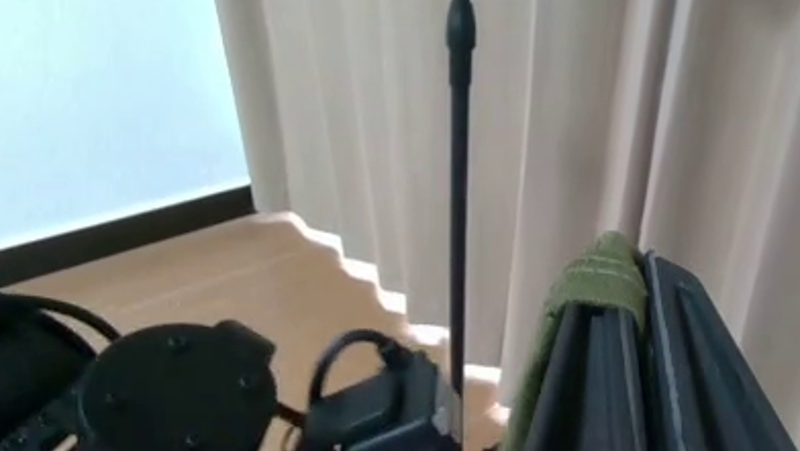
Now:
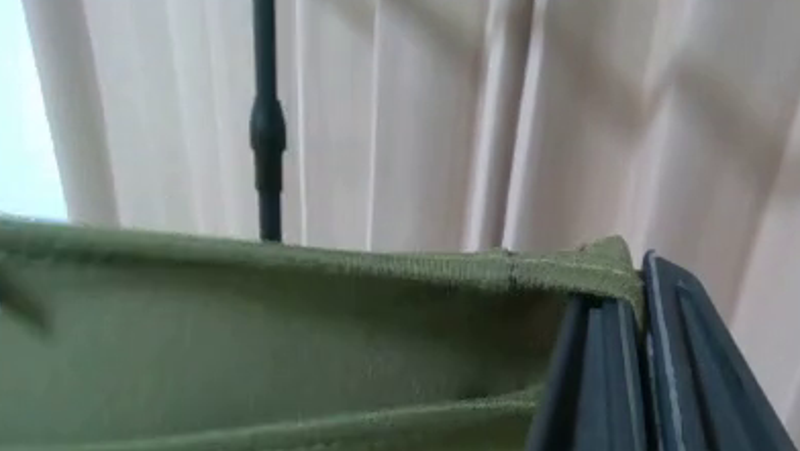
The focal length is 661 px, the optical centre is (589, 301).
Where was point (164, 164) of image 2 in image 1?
[324, 86]
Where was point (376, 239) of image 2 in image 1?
[533, 131]
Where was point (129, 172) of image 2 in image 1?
[291, 97]
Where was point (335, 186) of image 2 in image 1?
[491, 91]
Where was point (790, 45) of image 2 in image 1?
out of view
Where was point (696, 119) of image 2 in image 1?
out of view
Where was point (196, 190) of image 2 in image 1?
[356, 108]
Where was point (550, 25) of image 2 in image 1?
out of view
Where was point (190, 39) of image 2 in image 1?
out of view
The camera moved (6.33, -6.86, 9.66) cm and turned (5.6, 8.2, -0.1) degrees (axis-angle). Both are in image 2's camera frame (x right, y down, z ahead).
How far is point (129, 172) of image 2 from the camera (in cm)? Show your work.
Same point in image 1: (291, 97)
Lens distortion: too large to triangulate
Depth ≈ 152.5 cm
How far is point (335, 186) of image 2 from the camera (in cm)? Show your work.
Same point in image 1: (491, 91)
Lens distortion: small
With the camera's turn undone = (491, 91) rotated by (-5.6, -8.2, 0.1) degrees = (396, 155)
Shift in x = 396 - 335 = 61 px
Pixels from centre = 396 - 589 = -193 px
Depth = (focal length × move right - pixels from centre × move ahead) / shift = (661 × 6.33 - (-193) × 9.66) / 61 = (4184.13 - (-1864.38)) / 61 = 6048.51 / 61 = 99.2 cm
